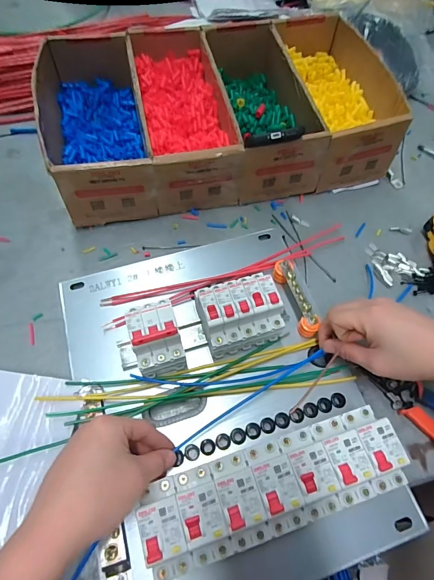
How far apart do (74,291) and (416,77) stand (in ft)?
2.559

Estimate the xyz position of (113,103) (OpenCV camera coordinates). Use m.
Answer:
(-0.188, -0.340, 0.653)

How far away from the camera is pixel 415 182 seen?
0.627 metres

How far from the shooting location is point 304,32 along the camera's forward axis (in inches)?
25.95

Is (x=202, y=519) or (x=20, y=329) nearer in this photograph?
(x=202, y=519)

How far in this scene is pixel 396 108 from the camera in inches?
22.03

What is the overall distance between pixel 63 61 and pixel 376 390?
0.713 meters

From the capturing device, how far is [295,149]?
0.505 m

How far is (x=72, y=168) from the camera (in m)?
0.454

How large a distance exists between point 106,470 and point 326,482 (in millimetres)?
193

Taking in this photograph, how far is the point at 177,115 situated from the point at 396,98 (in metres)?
0.349

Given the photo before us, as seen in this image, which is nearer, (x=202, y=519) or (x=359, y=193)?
(x=202, y=519)

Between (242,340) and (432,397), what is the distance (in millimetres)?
247

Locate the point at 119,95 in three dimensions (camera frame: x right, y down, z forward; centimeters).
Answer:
(-18.0, -35.7, 65.7)

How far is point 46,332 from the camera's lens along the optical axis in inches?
18.36

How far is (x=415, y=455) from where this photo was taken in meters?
0.414

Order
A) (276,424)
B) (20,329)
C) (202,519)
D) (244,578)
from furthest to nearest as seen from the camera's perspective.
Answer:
(20,329), (276,424), (244,578), (202,519)

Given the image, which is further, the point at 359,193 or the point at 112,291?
the point at 359,193

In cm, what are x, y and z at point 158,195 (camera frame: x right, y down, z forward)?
(-8.5, -13.8, 52.3)

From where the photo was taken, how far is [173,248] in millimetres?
542

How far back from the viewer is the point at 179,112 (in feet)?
1.936

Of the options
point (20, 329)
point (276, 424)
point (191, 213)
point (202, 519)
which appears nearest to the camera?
point (202, 519)

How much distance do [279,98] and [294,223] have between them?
260 millimetres
